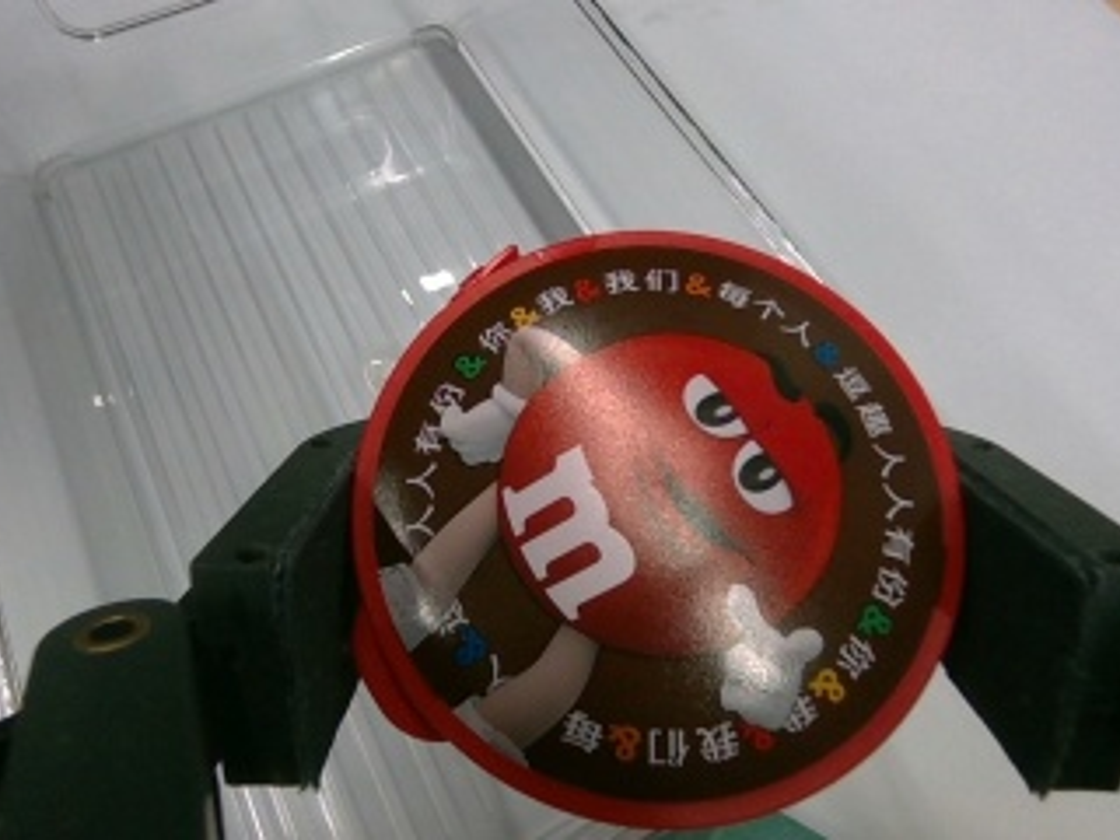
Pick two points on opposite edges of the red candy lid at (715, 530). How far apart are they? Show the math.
Physical size ~ 5.9 cm
Edge pixels: (355, 530), (957, 530)
Size in pixels = 957 - 355 = 602 px
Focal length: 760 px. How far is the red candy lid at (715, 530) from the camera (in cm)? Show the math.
Distance from the camera = focal length * physical size / size in pixels = 760 * 5.9 / 602 = 7.4 cm
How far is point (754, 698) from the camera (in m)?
0.070
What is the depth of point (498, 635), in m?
0.072
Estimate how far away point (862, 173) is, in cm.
25.8
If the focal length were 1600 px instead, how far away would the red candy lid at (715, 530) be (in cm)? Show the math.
Distance from the camera = focal length * physical size / size in pixels = 1600 * 5.9 / 602 = 15.7 cm
